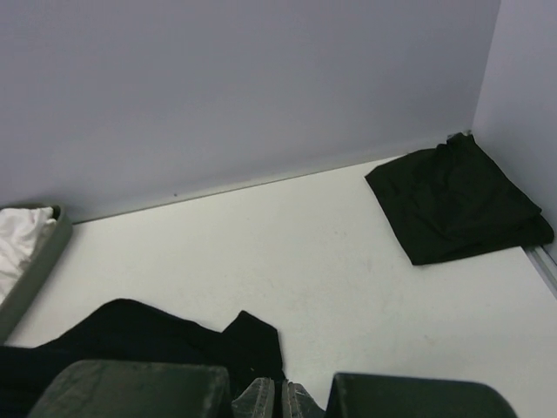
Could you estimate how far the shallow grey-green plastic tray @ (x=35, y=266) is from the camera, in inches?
24.3 inches

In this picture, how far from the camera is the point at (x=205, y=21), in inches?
17.8 inches

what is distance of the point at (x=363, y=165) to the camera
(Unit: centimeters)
62.0 centimeters

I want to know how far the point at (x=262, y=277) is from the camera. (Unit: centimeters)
54.5 centimeters

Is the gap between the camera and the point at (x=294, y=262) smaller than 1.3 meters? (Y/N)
Y

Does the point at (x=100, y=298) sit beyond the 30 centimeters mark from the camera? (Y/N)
Y

